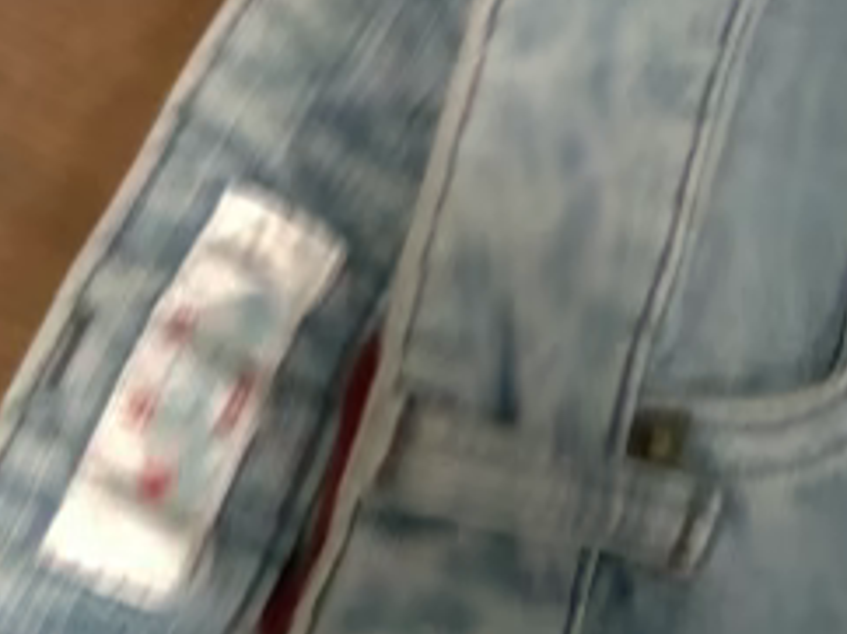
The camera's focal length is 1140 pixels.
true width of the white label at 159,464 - 0.02 m.
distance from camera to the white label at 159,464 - 0.15 m.
